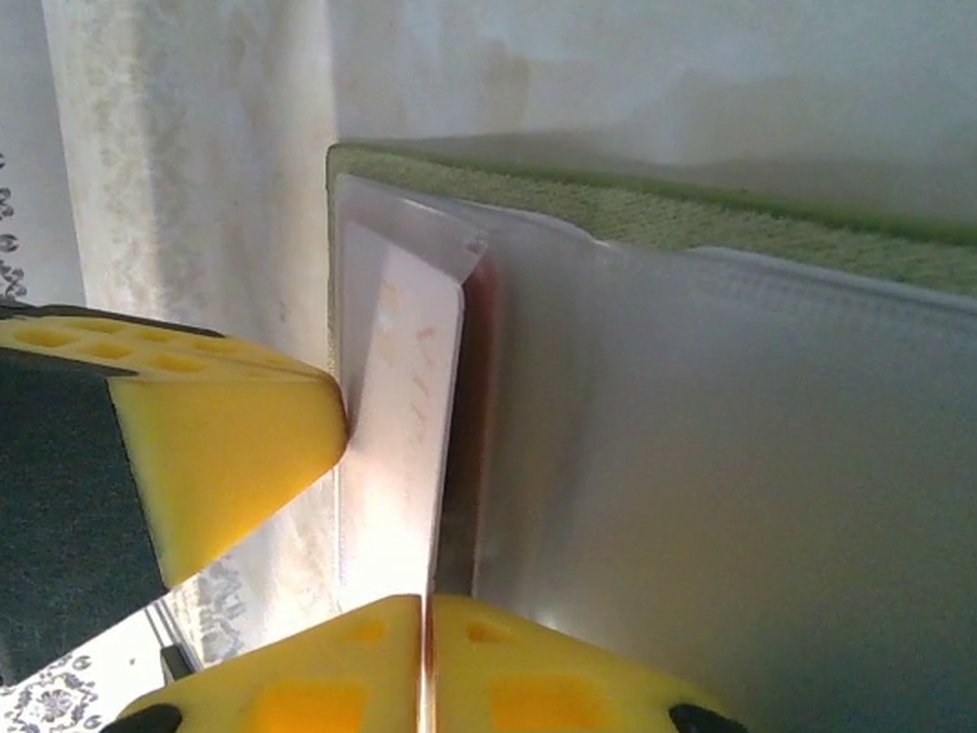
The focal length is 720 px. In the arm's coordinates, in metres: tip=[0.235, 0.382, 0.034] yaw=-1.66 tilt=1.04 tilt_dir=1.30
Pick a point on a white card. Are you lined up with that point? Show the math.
White card: pixel (395, 410)
Spot straight below the gripper: (542, 586)
Error right in the picture ≈ -0.029 m
Error up in the picture ≈ 0.020 m
Picture right, in the arm's axes = (cos(yaw), sin(yaw)) = (cos(-1.66), sin(-1.66)) = (-0.089, -0.996)
Picture up, in the arm's axes = (-sin(yaw), cos(yaw)) = (0.996, -0.089)
Move = error right × picture right + error up × picture up = -0.029 × (-0.089, -0.996) + 0.020 × (0.996, -0.089) = (0.023, 0.027) m
New position = tip + move = (0.235, 0.382) + (0.023, 0.027) = (0.258, 0.409) m
Length of the move = √(0.023² + 0.027²) = 0.035 m
Lined up (within 0.02 m)? 0.035 ≥ 0.02, so no
